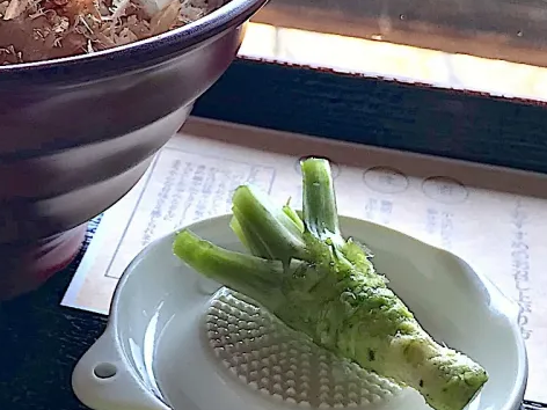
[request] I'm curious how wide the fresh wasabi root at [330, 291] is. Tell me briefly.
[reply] Somewhere near 1.0 inches.
